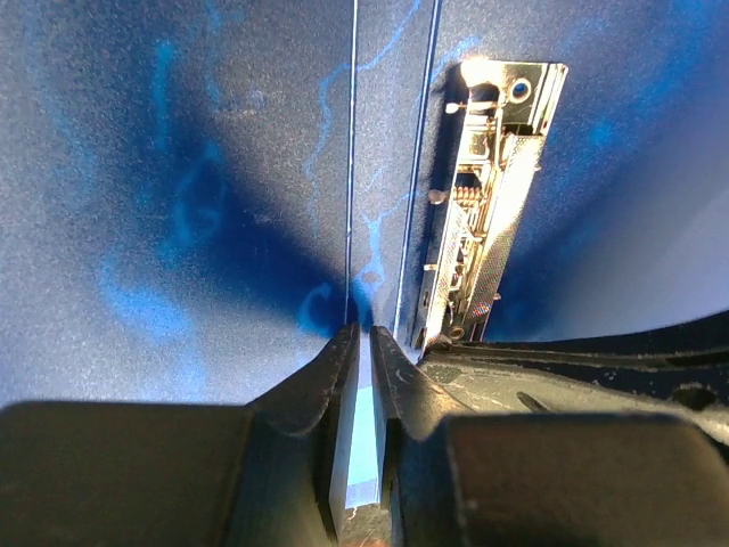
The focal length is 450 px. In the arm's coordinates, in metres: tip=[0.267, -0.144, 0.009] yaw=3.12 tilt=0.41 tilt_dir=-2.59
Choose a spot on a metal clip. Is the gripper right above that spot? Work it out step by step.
Metal clip: pixel (477, 206)
Where the gripper would land: (360, 335)
Error right in the image: about 0.035 m
Error up in the image: about 0.043 m
Image right, in the arm's axes = (cos(yaw), sin(yaw)) = (cos(3.12), sin(3.12)) = (-1.000, 0.022)
Image up, in the arm's axes = (-sin(yaw), cos(yaw)) = (-0.022, -1.000)
Move = error right * image right + error up * image up = 0.035 * (-1.000, 0.022) + 0.043 * (-0.022, -1.000) = (-0.036, -0.042) m
Target = tip + move = (0.267, -0.144) + (-0.036, -0.042) = (0.231, -0.186) m
Length of the move = sqrt((-0.036)^2 + (-0.042)^2) = 0.055 m
Lined up (within 0.02 m)? 0.055 >= 0.02, so no
